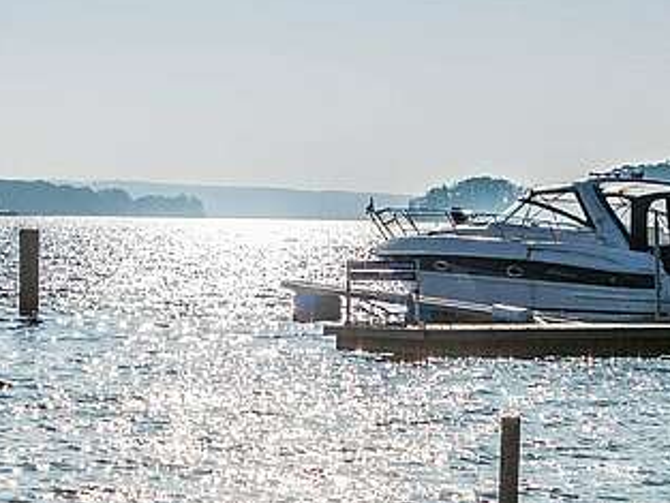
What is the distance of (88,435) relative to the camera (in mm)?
26631

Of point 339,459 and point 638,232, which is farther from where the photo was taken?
point 638,232

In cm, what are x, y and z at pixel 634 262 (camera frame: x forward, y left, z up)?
(3916, -674, -23)

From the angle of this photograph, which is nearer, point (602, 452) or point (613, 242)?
point (602, 452)

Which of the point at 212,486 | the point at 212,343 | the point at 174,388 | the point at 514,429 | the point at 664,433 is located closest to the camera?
the point at 514,429

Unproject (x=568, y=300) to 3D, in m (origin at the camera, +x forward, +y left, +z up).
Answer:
(38.97, -5.23, -1.10)

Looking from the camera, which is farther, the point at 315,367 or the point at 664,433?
the point at 315,367

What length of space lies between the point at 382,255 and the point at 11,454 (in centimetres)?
1769

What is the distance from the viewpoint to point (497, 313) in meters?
37.8

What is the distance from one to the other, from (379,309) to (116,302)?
25.4m

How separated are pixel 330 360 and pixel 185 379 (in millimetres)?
4378

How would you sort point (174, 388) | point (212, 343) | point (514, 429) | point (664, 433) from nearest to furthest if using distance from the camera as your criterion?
point (514, 429)
point (664, 433)
point (174, 388)
point (212, 343)

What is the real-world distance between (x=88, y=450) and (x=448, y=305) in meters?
14.8

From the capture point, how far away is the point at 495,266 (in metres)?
39.2

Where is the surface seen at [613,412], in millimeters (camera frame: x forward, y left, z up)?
(29959, -4774, -2755)

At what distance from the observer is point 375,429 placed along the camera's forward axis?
2714 centimetres

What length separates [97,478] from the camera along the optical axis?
2217cm

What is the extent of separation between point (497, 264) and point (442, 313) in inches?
87.3

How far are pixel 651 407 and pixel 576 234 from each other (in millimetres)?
9221

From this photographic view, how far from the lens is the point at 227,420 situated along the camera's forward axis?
94.0 feet

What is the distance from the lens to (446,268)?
39.3 metres

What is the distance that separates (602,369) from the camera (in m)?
36.5

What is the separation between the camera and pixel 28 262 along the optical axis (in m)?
52.0
